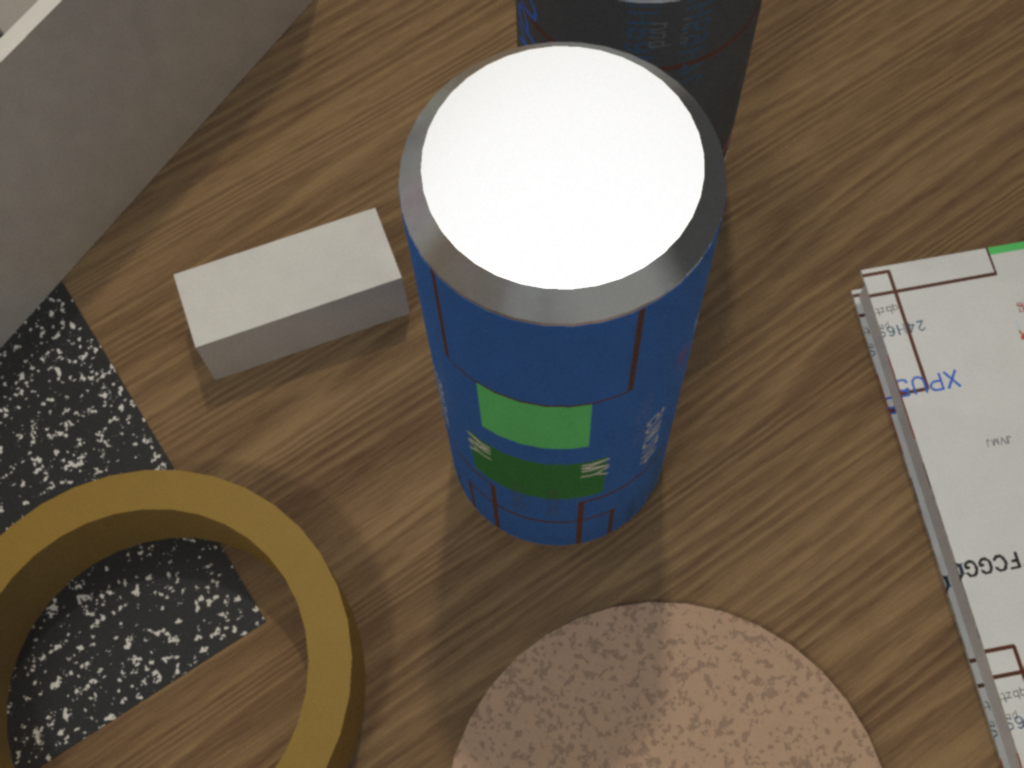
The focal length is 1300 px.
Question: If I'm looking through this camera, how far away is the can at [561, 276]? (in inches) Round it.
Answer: ~8 in

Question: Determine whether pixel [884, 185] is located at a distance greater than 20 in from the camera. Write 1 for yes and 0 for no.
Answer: 0

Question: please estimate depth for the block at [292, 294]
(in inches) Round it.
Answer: ~13 in

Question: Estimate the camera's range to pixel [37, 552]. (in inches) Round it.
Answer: ~12 in

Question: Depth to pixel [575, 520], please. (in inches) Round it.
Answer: ~12 in

